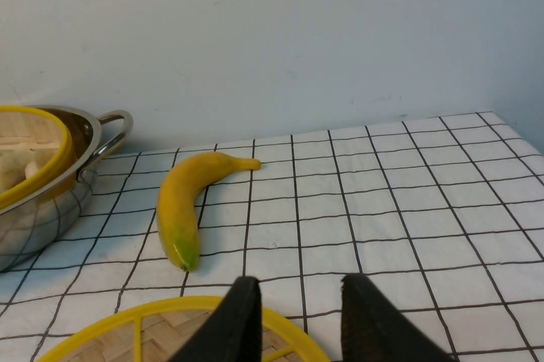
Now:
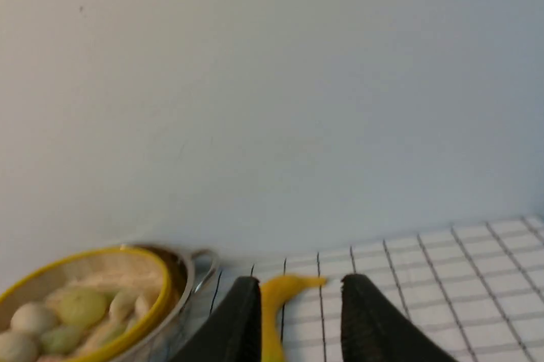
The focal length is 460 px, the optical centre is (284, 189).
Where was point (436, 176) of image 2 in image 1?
[394, 56]
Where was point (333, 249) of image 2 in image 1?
[271, 137]
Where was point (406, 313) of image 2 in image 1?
[344, 198]
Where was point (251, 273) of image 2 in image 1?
[175, 154]
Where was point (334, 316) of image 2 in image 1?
[263, 200]
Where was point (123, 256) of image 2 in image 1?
[18, 117]
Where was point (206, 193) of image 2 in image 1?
[123, 50]
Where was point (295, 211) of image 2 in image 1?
[230, 85]
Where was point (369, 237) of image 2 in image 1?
[313, 125]
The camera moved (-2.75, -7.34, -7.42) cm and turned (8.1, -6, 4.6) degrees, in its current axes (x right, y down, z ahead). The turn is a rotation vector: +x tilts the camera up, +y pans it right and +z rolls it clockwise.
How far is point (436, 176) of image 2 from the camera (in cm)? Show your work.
Match in image 1: (394, 56)
Lens distortion: small
Corrected for the turn = (394, 56) rotated by (-8.1, 6, -4.6) degrees = (433, 111)
Disparity in y = 111 - 176 = -65 px
Pixels from centre = 111 - 189 = -78 px
Depth = (focal length * move down - pixels from centre * move ahead) / disparity = (460 * (-7.34) - (-78) * (-7.42)) / (-65) = (-3376.4 - 578.76) / (-65) = -3955.16 / (-65) = 60.8 cm
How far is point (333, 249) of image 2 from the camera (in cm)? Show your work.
Match in image 1: (271, 137)
Lens distortion: small
Corrected for the turn = (271, 137) rotated by (-8.1, 6, -4.6) degrees = (318, 201)
Disparity in y = 201 - 249 = -48 px
Pixels from centre = 201 - 189 = 12 px
Depth = (focal length * move down - pixels from centre * move ahead) / disparity = (460 * (-7.34) - 12 * (-7.42)) / (-48) = (-3376.4 - (-89.04)) / (-48) = -3287.36 / (-48) = 68.5 cm
